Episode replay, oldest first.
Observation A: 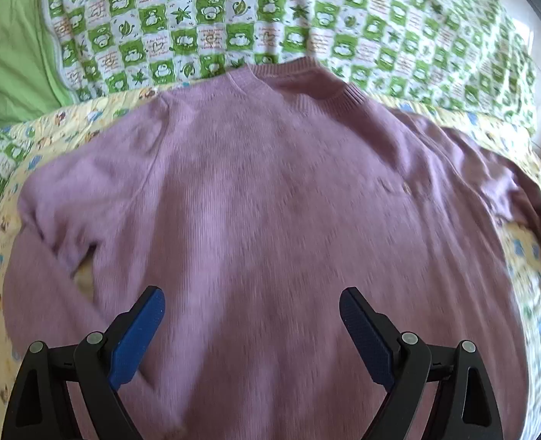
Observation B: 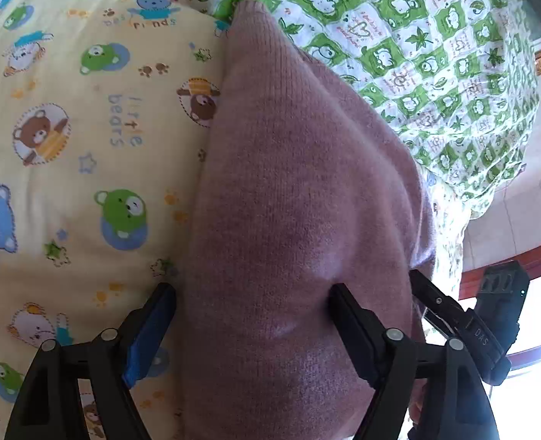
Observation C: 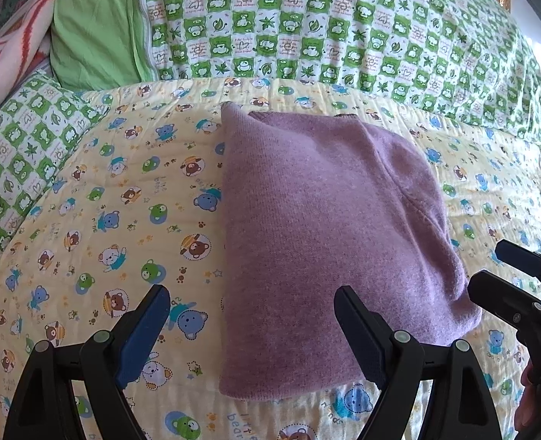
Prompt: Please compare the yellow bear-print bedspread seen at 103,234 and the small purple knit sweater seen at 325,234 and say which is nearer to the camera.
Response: The small purple knit sweater.

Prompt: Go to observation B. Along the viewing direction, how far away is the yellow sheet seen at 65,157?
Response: 0.064 meters.

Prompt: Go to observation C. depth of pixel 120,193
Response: 0.257 meters.

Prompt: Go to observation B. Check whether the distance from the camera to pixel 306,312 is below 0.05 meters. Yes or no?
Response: No.

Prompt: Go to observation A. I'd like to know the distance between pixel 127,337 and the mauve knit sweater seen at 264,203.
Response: 0.160 meters.

